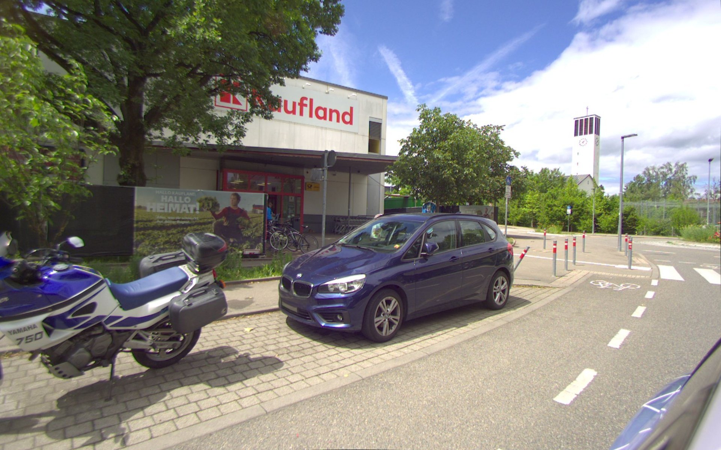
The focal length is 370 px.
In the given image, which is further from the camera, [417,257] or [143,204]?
[143,204]

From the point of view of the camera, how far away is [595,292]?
7703 millimetres

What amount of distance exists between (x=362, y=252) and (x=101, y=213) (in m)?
8.15

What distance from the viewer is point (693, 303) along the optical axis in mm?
6773

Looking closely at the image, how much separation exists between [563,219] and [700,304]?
44.7 m

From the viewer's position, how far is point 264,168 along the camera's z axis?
963 inches

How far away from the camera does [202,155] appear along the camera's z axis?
22.2m

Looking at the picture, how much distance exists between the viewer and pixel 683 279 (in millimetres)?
9365

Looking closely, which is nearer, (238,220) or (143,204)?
(143,204)

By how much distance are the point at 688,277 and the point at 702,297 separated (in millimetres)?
3203

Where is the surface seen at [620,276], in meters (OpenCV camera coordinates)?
(7.02, 1.42, 9.87)

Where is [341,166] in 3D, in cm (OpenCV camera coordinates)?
(-93, -348, 2466)

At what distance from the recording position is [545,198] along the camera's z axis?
4944 centimetres

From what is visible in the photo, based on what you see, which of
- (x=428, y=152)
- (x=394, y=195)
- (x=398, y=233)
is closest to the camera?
(x=398, y=233)

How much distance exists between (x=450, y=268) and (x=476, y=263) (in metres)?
0.66

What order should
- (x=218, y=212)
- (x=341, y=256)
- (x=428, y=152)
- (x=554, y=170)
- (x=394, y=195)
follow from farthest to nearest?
(x=554, y=170) > (x=394, y=195) > (x=428, y=152) > (x=218, y=212) > (x=341, y=256)

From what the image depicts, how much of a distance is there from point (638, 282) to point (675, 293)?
126cm

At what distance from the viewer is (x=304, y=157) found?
852 inches

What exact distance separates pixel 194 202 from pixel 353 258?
7585mm

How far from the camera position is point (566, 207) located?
1841 inches

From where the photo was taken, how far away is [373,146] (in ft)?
98.6

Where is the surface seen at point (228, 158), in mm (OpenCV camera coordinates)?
(-7869, -3711, 23006)

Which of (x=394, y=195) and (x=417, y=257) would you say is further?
(x=394, y=195)
